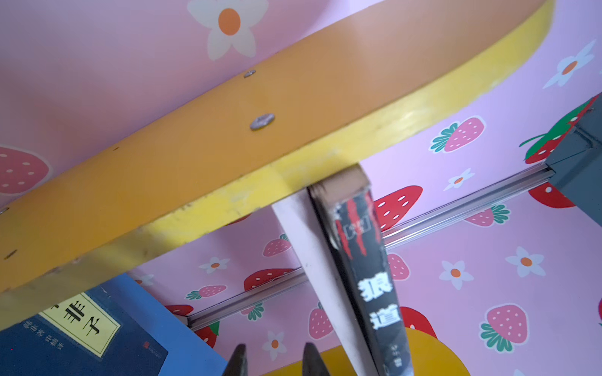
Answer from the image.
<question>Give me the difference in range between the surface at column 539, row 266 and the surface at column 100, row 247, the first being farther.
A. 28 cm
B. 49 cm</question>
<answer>B</answer>
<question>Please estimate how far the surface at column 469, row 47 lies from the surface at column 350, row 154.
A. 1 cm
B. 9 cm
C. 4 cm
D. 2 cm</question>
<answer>C</answer>
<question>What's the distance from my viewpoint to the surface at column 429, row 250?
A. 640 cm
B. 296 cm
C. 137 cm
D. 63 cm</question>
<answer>D</answer>
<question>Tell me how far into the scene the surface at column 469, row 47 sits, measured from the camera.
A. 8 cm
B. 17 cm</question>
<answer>A</answer>
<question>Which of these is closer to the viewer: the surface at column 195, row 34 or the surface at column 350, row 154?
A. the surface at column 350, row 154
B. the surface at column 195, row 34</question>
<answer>A</answer>
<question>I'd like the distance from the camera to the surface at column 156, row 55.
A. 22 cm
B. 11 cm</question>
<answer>A</answer>
